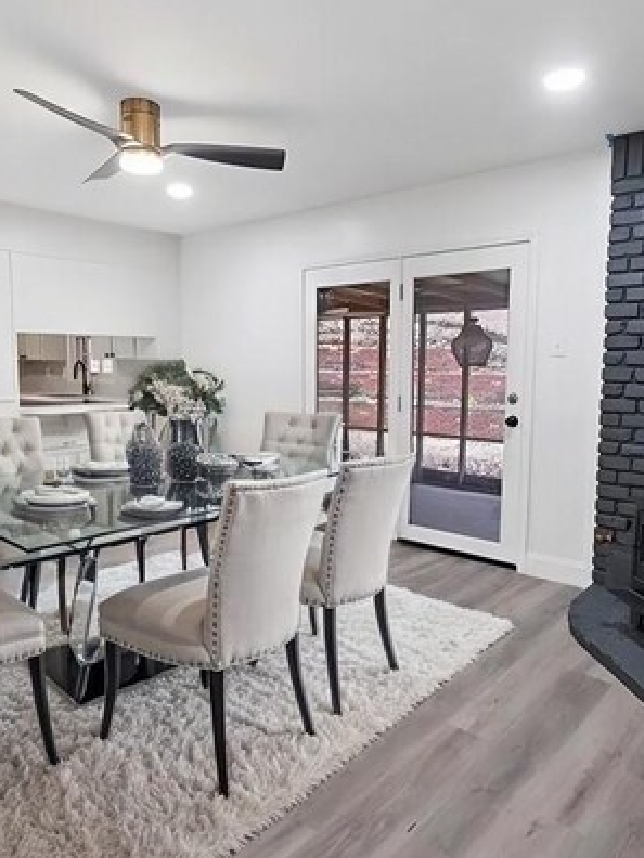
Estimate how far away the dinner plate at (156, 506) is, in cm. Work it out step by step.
Endpoints: (121, 506), (184, 506)
Real span ~ 23.5 cm
Span in pixels = 184 - 121 = 63 px
Focal length ~ 630 px
Depth = focal length * real span / span in pixels = 630 * 23.5 / 63 = 235.0 cm
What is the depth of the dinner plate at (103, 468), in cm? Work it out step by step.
Endpoints: (72, 468), (128, 469)
Real span ~ 27.1 cm
Span in pixels = sqrt((128 - 72)**2 + (469 - 468)**2) = 56 px
Depth = focal length * real span / span in pixels = 630 * 27.1 / 56 = 304.9 cm
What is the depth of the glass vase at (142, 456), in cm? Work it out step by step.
Endpoints: (145, 420), (144, 492)
Real span ~ 32.1 cm
Span in pixels = sqrt((145 - 144)**2 + (492 - 420)**2) = 72 px
Depth = focal length * real span / span in pixels = 630 * 32.1 / 72 = 280.9 cm
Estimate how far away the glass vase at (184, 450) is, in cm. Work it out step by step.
Endpoints: (184, 418), (184, 483)
Real span ~ 29.7 cm
Span in pixels = 483 - 418 = 65 px
Depth = focal length * real span / span in pixels = 630 * 29.7 / 65 = 287.9 cm
